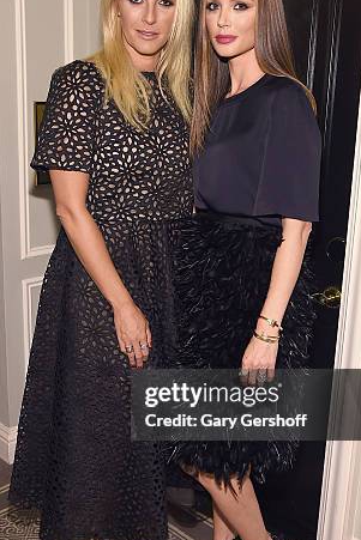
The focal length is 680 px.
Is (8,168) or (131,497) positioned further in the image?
(8,168)

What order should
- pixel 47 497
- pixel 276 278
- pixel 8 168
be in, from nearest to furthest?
pixel 276 278 < pixel 47 497 < pixel 8 168

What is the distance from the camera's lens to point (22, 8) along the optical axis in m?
2.60

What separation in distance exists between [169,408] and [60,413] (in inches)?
12.9

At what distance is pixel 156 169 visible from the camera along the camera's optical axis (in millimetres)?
1922

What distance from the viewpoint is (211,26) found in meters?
1.79

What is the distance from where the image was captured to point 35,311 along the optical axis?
9.68ft

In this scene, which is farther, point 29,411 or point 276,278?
point 29,411

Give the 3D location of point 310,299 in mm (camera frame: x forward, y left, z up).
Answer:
(1891, -361, -84)

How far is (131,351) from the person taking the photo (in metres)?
1.94

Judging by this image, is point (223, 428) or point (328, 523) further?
point (328, 523)

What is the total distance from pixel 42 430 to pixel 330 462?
3.09 feet

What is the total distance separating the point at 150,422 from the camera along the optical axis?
200 centimetres

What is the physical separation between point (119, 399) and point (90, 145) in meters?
0.73

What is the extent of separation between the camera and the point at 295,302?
186 centimetres

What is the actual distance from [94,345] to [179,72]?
2.73ft

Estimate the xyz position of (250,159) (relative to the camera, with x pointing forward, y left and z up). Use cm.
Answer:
(174, -18, 28)

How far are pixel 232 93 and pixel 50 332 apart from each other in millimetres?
879

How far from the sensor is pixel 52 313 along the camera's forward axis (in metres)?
2.04

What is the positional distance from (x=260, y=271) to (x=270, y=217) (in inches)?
5.7

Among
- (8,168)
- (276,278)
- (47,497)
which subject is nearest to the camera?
(276,278)

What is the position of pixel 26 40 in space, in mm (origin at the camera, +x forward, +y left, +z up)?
(2645, 593, 889)

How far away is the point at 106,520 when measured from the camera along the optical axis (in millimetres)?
2062
